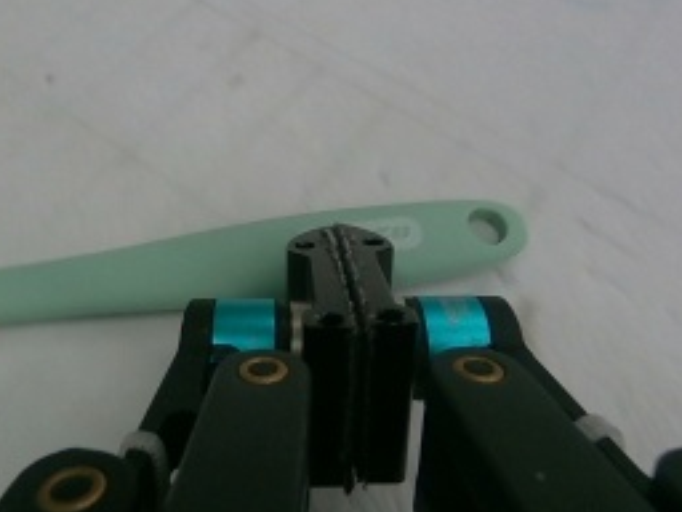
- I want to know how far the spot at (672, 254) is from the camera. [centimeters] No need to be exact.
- 13 centimeters
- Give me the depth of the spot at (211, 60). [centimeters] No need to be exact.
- 14 centimeters
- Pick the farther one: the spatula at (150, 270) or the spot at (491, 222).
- the spot at (491, 222)
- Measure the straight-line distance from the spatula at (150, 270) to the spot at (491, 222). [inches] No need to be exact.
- 3 inches
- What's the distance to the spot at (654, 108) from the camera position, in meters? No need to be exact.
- 0.14 meters
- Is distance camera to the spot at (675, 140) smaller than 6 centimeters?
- no
